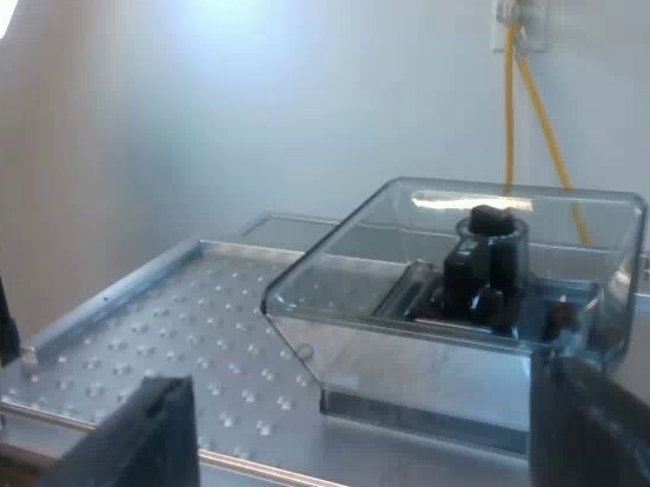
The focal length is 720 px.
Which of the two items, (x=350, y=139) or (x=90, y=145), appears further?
(x=90, y=145)

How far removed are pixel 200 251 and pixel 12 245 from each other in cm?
124.0

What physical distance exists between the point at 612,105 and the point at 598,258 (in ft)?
2.37

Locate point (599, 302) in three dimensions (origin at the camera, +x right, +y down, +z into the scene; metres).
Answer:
(0.122, 0.027, 0.317)

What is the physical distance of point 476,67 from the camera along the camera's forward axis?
1065 mm

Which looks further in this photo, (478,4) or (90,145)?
(90,145)

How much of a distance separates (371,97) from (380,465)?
0.93 metres

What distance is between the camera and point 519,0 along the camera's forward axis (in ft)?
3.30

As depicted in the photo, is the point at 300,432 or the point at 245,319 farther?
the point at 245,319

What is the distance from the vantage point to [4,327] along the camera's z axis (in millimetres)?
1186

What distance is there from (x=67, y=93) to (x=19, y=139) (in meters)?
0.16

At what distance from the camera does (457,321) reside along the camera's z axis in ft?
1.00

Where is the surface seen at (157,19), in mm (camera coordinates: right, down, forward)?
(-284, -381, 1248)

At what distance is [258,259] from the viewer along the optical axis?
0.47 metres

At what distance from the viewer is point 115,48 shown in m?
1.30

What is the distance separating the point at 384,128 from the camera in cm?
115.2

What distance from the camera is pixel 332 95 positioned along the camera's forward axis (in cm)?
116.7

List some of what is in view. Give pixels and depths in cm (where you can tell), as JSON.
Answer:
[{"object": "white wall socket", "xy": [538, 24], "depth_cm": 101.3}, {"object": "clear plastic bean hopper", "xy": [459, 312]}]
